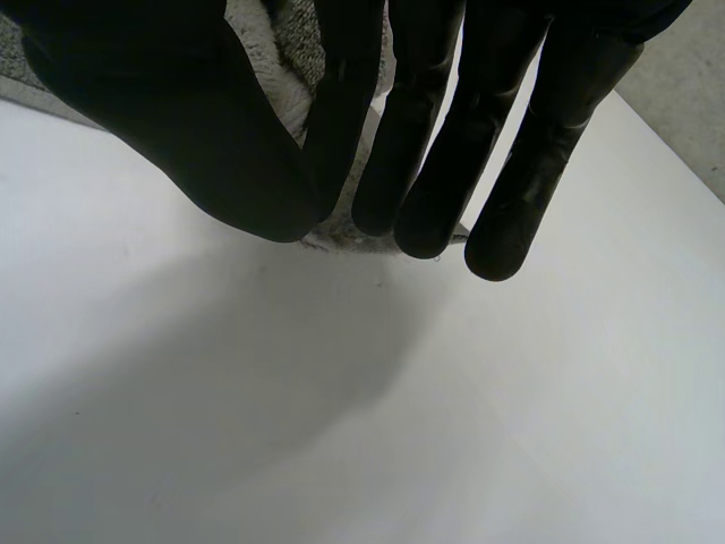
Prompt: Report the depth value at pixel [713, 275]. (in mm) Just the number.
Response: 477

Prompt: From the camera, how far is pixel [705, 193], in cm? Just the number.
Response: 54.7

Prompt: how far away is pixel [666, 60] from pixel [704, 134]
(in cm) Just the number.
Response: 10.2

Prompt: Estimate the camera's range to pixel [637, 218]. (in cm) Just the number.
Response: 47.1

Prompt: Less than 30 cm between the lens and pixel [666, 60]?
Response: nope

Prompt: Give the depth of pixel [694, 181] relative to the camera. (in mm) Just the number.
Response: 550

